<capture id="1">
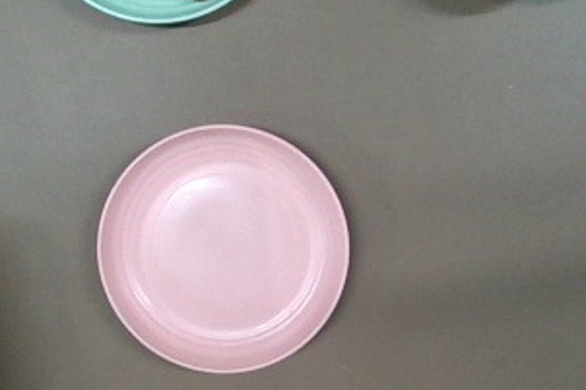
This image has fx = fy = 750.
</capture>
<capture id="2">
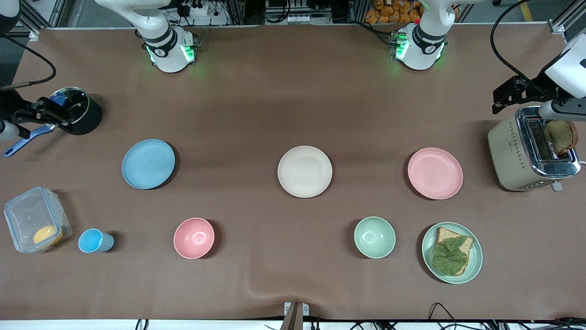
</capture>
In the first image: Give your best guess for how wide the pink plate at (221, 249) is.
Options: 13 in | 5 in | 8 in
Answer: 8 in
